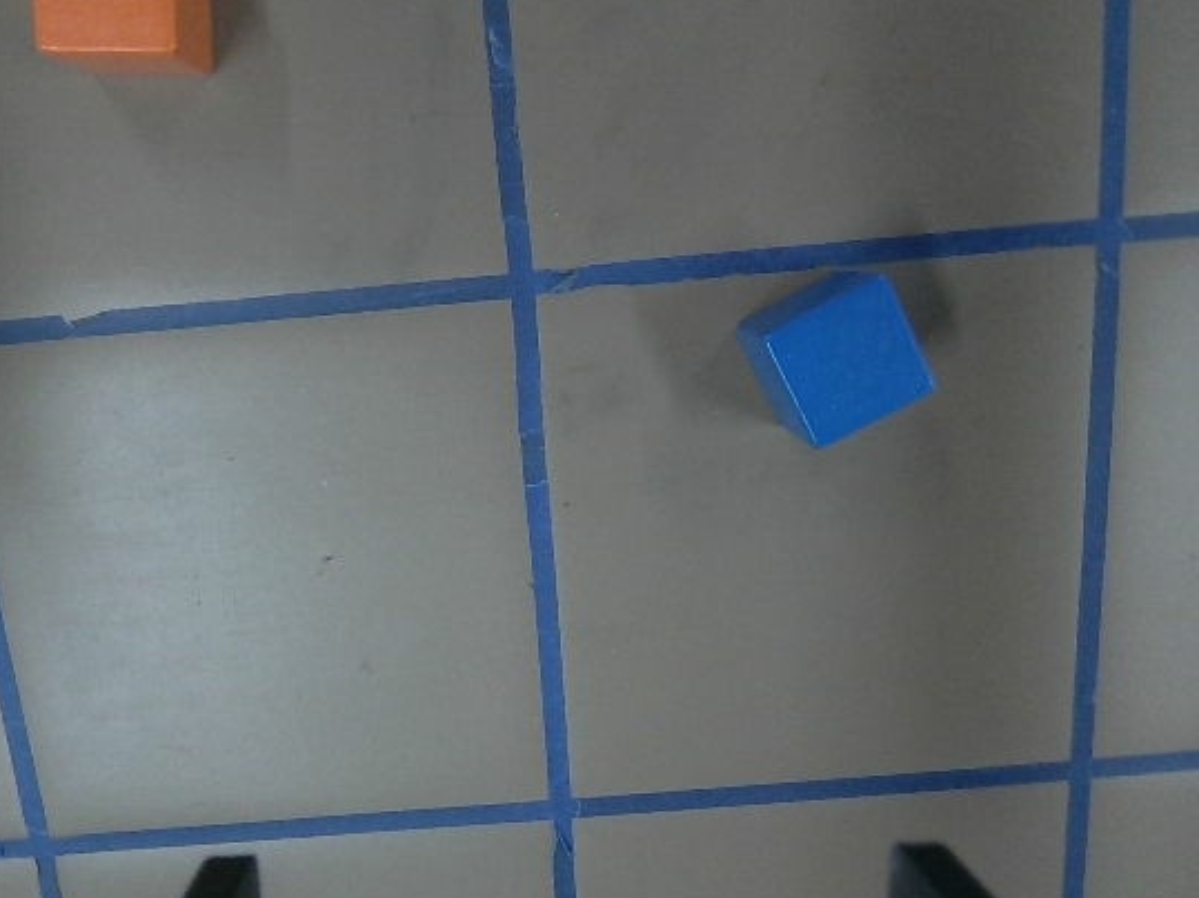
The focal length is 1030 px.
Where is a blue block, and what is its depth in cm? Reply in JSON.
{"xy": [835, 356], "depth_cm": 37.7}
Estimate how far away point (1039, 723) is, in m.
0.461
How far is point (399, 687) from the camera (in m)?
0.461
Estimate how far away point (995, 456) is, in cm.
43.3
